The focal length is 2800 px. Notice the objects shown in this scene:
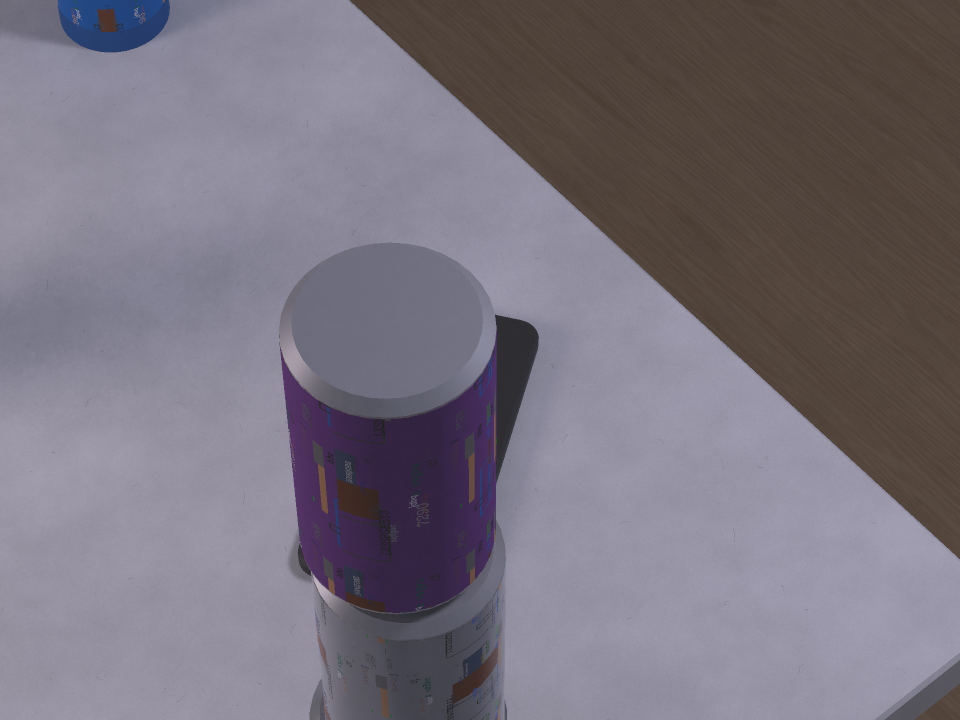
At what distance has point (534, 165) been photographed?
8.211ft

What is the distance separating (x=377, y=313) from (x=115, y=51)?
57.4 cm

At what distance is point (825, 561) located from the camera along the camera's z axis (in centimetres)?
121.0

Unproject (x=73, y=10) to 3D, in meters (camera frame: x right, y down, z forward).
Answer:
(-0.198, -0.171, 1.366)

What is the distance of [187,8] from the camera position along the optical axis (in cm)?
140.1

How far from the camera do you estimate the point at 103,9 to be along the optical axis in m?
1.359

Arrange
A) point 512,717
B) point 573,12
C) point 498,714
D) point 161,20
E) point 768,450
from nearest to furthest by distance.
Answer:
point 498,714 < point 512,717 < point 768,450 < point 161,20 < point 573,12

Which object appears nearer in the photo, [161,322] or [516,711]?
[516,711]

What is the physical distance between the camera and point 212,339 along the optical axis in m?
1.281

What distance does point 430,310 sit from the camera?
33.38 inches

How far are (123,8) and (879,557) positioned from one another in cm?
45.6

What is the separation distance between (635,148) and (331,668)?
5.196 ft

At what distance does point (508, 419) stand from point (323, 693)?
0.262 meters

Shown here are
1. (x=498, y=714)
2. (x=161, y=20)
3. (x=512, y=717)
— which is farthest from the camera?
(x=161, y=20)

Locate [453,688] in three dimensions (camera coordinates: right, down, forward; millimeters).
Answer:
(-9, 113, 960)

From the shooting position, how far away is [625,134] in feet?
8.280

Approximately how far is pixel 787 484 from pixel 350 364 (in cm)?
43.7

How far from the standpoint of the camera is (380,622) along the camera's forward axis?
3.037ft

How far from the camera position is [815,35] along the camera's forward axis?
259.3 cm

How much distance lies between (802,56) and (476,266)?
4.360ft

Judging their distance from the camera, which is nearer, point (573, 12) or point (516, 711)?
point (516, 711)

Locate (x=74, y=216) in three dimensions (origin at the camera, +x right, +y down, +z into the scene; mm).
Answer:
(-192, -68, 1323)
